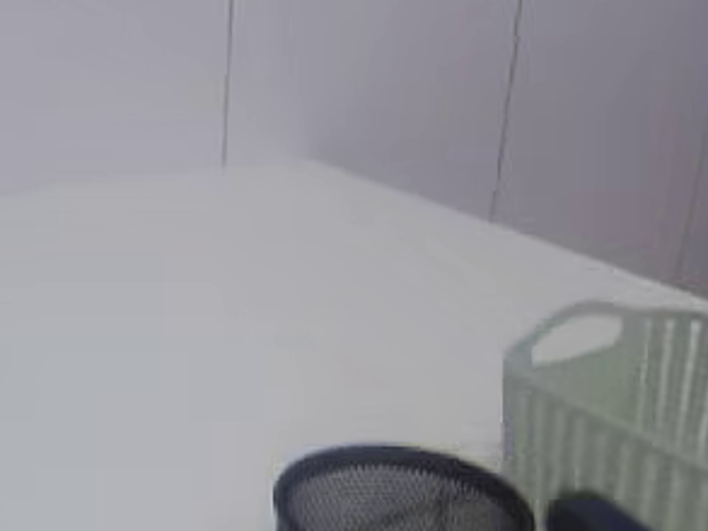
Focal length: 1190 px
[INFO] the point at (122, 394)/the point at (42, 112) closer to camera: the point at (122, 394)
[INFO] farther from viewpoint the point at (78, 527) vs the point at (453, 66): the point at (453, 66)
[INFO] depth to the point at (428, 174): 133.4 cm
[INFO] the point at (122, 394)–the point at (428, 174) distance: 72.3 cm
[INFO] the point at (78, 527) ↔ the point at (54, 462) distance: 6.4 cm
